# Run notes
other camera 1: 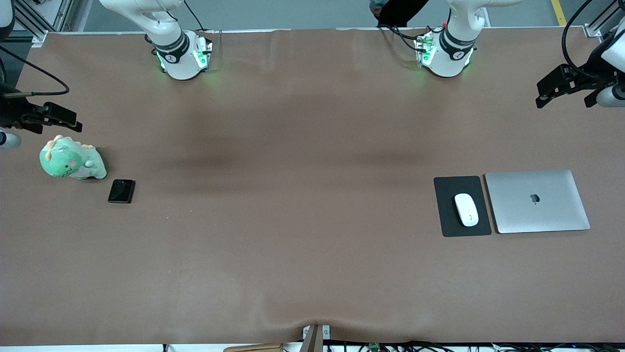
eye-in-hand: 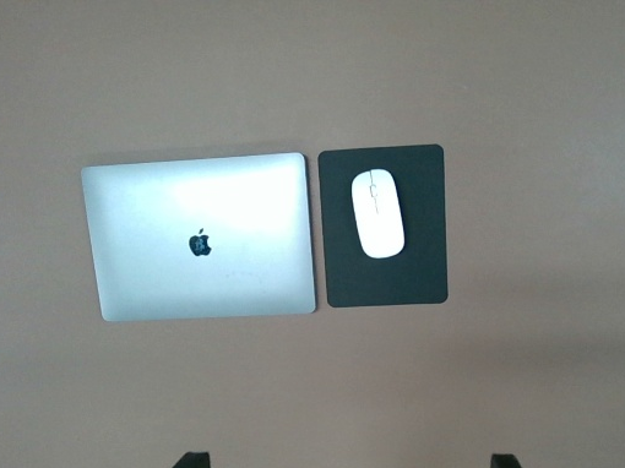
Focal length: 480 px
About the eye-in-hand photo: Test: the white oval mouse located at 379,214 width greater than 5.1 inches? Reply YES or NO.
NO

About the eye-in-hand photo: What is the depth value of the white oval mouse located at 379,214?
23.9 inches

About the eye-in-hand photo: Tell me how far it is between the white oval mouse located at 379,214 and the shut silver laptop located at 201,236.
9.5 inches

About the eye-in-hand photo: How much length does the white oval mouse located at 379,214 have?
4.4 inches

